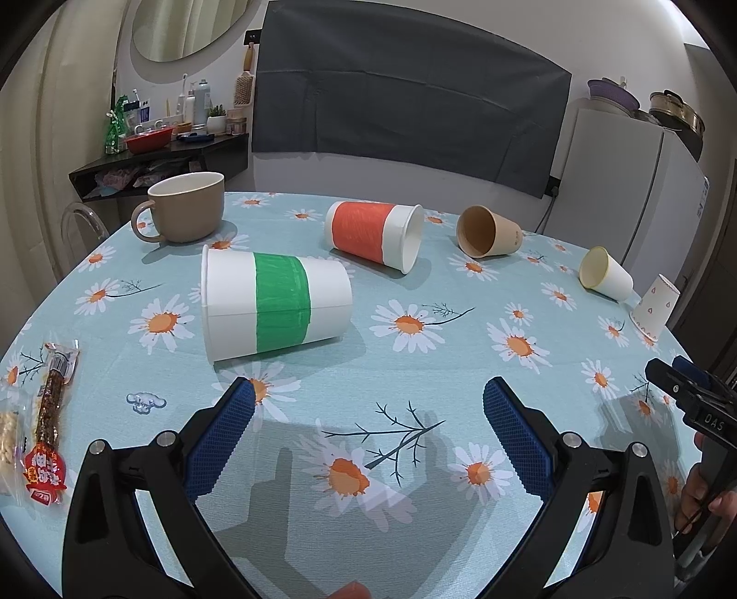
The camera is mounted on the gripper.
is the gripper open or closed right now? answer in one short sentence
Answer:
the gripper is open.
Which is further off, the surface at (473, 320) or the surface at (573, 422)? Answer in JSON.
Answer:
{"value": "surface at (473, 320)"}
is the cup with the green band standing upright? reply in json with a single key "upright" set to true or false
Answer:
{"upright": false}
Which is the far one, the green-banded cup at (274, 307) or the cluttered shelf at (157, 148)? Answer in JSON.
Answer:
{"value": "cluttered shelf"}
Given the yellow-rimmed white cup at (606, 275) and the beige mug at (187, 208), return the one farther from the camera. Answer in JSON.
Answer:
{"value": "yellow-rimmed white cup"}
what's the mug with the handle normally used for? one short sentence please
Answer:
it's normally used for drinking things like coffee or tea.
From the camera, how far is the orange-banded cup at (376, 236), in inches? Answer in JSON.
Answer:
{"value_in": 10.3}
